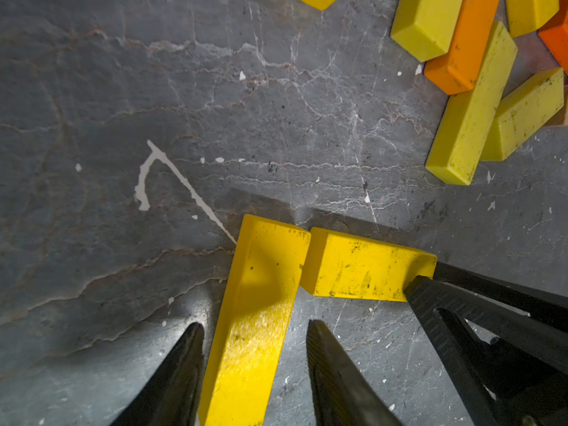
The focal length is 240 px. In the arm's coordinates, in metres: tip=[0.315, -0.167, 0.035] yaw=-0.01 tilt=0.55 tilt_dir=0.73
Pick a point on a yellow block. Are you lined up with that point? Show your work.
Yellow block: pixel (259, 282)
Spot straight below the gripper: (249, 329)
Offset right in the image ≈ 0.005 m
Offset up in the image ≈ 0.019 m
Image right, in the arm's axes = (cos(yaw), sin(yaw)) = (cos(-0.01), sin(-0.01)) = (1.000, -0.010)
Image up, in the arm's axes = (-sin(yaw), cos(yaw)) = (0.010, 1.000)
Move = offset right × image right + offset up × image up = 0.005 × (1.000, -0.010) + 0.019 × (0.010, 1.000) = (0.005, 0.019) m
New position = tip + move = (0.315, -0.167) + (0.005, 0.019) = (0.320, -0.148) m
Distance to move = √(0.005² + 0.019²) = 0.01965 m
Lined up (within 0.02 m)? 0.01965 < 0.02, so yes
